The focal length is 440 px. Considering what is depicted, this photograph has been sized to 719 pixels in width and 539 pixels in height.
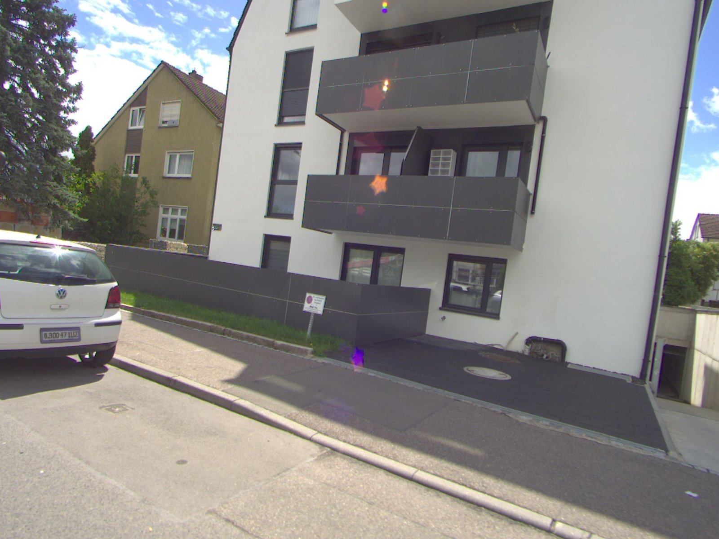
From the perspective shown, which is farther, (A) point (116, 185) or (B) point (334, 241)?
(A) point (116, 185)

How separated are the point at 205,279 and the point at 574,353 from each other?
8307 millimetres

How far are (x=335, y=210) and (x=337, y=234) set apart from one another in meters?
1.77

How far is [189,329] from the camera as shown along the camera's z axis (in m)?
7.98

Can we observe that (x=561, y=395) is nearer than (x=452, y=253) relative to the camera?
Yes

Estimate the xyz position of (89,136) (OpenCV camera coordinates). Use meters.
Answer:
(-15.26, -7.20, 24.92)

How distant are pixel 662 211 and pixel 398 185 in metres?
5.35

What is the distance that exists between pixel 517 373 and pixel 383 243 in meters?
5.34

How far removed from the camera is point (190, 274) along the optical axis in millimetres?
10338

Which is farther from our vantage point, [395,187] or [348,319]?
[395,187]

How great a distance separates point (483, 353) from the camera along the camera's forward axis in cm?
954

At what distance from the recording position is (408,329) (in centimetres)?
1018

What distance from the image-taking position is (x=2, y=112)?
1547 centimetres

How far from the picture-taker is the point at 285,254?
45.4 ft

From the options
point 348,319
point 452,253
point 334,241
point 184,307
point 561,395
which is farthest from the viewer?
point 334,241

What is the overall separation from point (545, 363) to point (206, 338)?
22.1ft

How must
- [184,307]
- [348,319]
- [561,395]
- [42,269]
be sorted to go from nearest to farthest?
[42,269], [561,395], [348,319], [184,307]

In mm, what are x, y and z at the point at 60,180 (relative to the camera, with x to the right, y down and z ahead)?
(-12996, -3703, 19109)

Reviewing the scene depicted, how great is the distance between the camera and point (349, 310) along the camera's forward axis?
8.18 m

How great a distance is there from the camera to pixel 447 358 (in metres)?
8.43

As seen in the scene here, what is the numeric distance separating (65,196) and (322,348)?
1559 centimetres

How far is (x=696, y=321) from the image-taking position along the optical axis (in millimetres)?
22702

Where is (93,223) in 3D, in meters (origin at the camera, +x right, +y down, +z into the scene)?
(-13.04, -2.19, 21.54)
